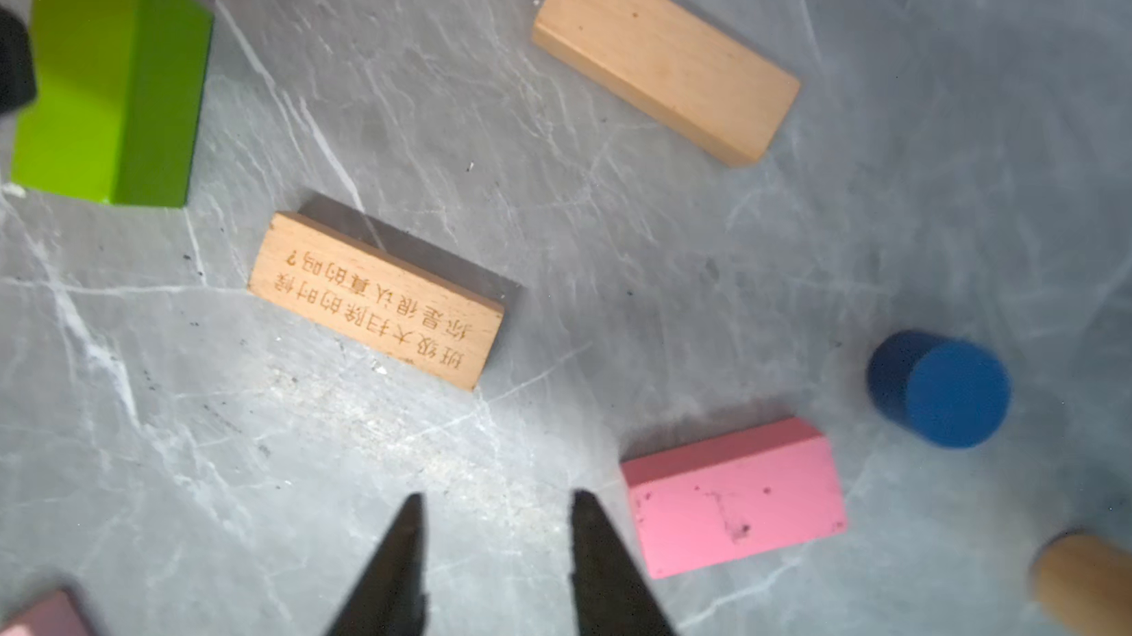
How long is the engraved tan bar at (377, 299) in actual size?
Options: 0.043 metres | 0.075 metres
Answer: 0.075 metres
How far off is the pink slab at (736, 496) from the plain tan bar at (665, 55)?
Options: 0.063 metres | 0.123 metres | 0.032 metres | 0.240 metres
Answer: 0.123 metres
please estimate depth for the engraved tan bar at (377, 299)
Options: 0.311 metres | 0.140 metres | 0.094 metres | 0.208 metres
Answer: 0.140 metres
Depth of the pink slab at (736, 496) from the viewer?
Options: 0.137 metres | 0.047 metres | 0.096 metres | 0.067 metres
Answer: 0.137 metres
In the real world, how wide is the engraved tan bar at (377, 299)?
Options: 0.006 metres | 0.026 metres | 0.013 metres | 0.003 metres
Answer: 0.026 metres
